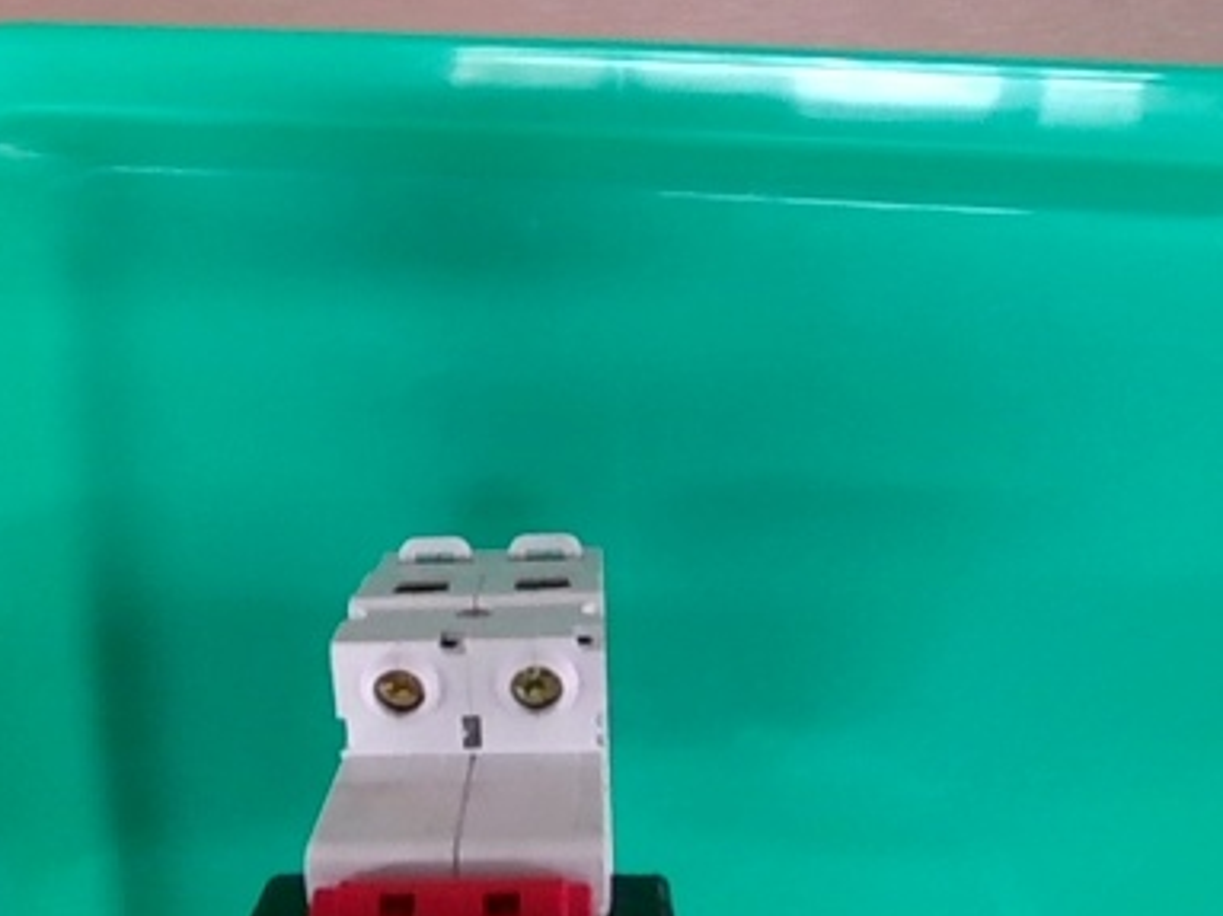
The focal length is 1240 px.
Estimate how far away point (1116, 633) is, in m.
0.239
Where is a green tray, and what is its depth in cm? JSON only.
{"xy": [1055, 445], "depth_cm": 22.9}
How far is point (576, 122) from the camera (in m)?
0.194
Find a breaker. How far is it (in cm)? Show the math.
Location: (458, 860)
Edges: (306, 850), (613, 840)
Size in pixels = sqrt((613 - 306)**2 + (850 - 840)**2) = 307 px
Actual size ~ 3.6 cm
Depth = focal length * actual size / size in pixels = 1240 * 3.6 / 307 = 14.5 cm
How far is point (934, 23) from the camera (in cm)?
20.9
